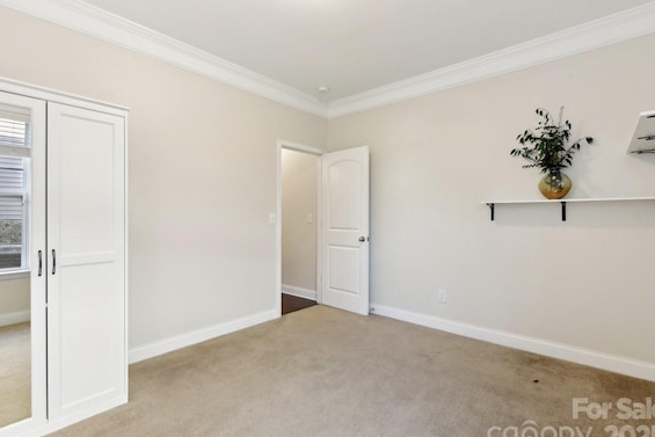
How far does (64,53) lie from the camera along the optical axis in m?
2.36

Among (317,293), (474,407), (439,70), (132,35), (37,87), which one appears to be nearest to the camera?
(37,87)

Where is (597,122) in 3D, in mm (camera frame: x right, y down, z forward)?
(2133, -761, 2710)

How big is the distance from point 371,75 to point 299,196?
202 centimetres

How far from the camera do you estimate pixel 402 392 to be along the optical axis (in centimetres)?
232

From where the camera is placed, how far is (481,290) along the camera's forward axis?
3311 mm

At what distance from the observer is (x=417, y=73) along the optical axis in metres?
3.56

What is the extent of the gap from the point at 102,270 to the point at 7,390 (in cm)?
73

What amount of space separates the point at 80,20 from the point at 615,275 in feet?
14.6

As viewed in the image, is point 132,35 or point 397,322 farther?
point 397,322

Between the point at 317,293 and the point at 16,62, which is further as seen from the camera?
the point at 317,293

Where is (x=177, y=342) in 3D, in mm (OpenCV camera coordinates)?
(-1342, 1111, 2998)

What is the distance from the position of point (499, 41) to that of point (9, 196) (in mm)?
3654

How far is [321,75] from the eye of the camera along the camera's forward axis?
3.62 meters

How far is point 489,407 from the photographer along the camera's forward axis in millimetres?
2145

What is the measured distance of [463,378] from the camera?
8.27ft

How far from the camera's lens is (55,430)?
72.8 inches

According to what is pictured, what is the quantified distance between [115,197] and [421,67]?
2.99 m

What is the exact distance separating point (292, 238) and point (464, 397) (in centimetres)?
330

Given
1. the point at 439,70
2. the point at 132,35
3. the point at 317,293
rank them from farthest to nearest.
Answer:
the point at 317,293, the point at 439,70, the point at 132,35

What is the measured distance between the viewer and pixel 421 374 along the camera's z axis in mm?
2575

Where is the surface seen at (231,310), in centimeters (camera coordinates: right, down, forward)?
(-99, 94, 346)
